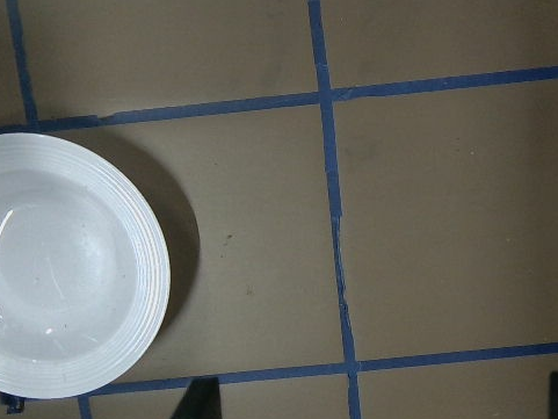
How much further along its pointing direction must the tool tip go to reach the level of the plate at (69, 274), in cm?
30.2 cm

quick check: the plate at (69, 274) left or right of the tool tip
left

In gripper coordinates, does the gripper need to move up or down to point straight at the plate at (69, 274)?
down

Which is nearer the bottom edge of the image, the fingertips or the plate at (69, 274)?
the fingertips

